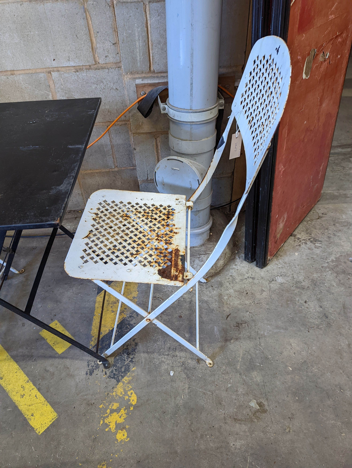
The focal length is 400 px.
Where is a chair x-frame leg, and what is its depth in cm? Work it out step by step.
Position in the image: (151, 319)
Endpoints: (92, 280), (211, 361)
Size in pixels = √((211 − 92)² + (361 − 280)²) = 144 px
Actual size ≈ 43.1 cm
Depth = focal length × actual size ÷ size in pixels = 400 × 43.1 ÷ 144 = 119.7 cm
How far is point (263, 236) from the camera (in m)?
1.54
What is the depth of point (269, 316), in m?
1.45
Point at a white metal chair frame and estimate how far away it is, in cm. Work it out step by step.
Position in the image: (256, 141)
Endpoints: (107, 356), (284, 43)
Size in pixels = √((284 − 107)² + (356 − 43)²) = 360 px
Actual size ≈ 95.1 cm
Depth = focal length × actual size ÷ size in pixels = 400 × 95.1 ÷ 360 = 105.7 cm
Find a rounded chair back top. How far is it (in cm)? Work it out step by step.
Position in the image: (262, 98)
Endpoints: (247, 190), (273, 35)
Size in pixels = √((273 − 247)² + (190 − 35)²) = 157 px
Actual size ≈ 40.3 cm
Depth = focal length × actual size ÷ size in pixels = 400 × 40.3 ÷ 157 = 102.7 cm
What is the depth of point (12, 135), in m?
1.19
